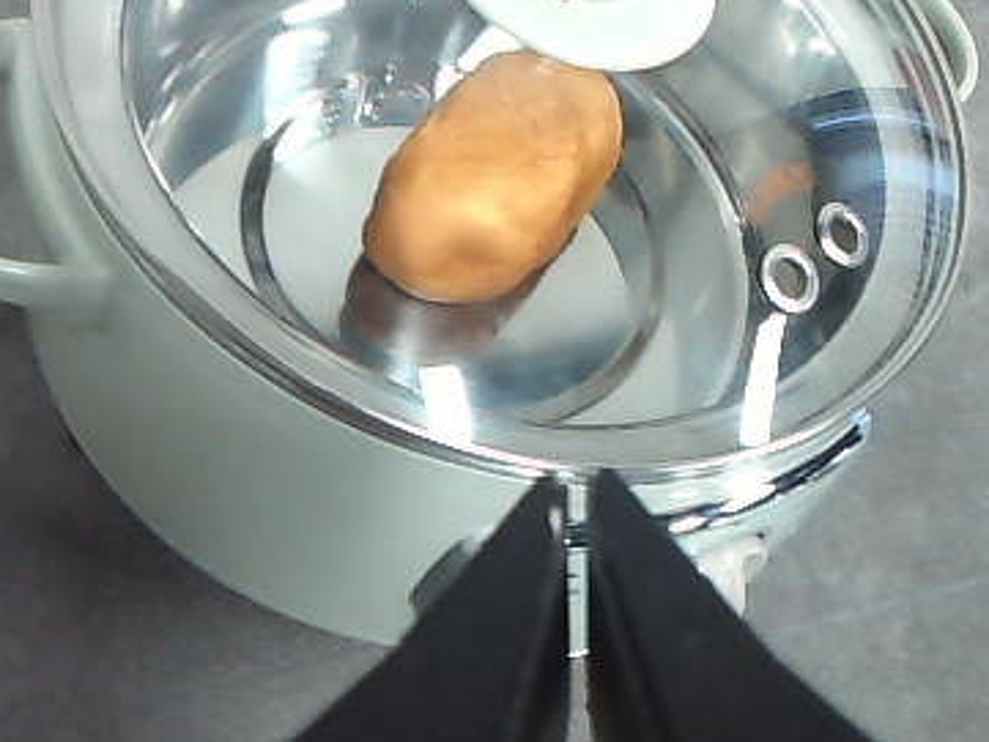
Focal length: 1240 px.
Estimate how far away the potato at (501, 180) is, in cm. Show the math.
Actual span ≈ 5.3 cm
Endpoints: (422, 121), (571, 233)
Apparent span = sqrt((571 - 422)^2 + (233 - 121)^2) = 186 px
Distance = focal length * actual span / apparent span = 1240 * 5.3 / 186 = 35.3 cm
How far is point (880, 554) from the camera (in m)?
0.431
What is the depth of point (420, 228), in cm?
33.7
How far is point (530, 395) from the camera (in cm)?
39.2
